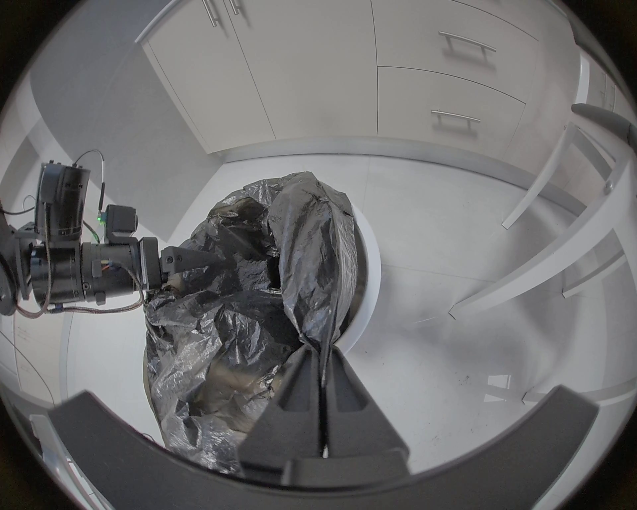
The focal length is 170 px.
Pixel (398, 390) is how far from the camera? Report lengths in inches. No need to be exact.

approximately 10 in

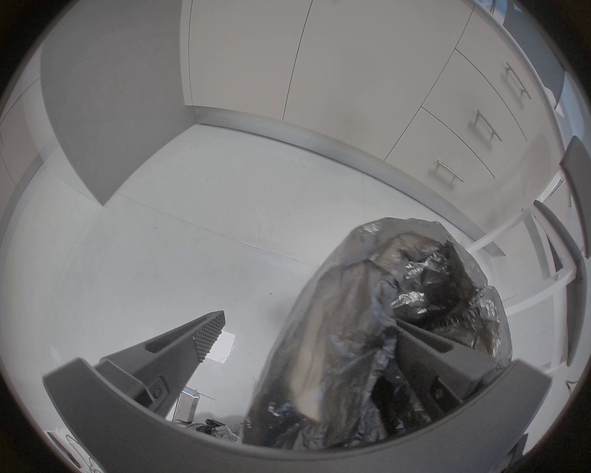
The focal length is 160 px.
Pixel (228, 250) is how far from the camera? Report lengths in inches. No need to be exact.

approximately 13 in

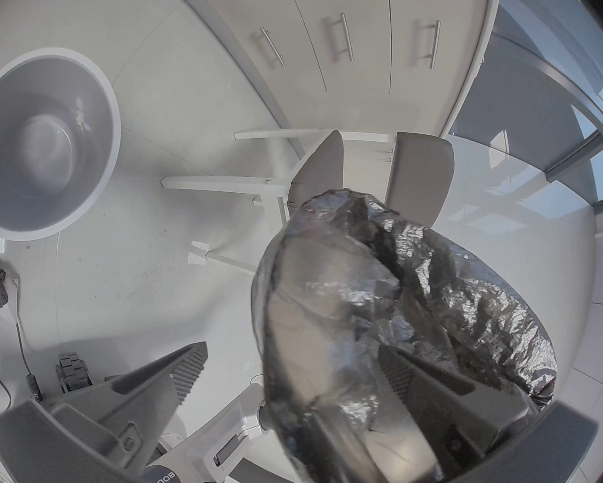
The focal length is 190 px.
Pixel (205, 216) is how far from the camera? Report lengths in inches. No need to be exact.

approximately 25 in

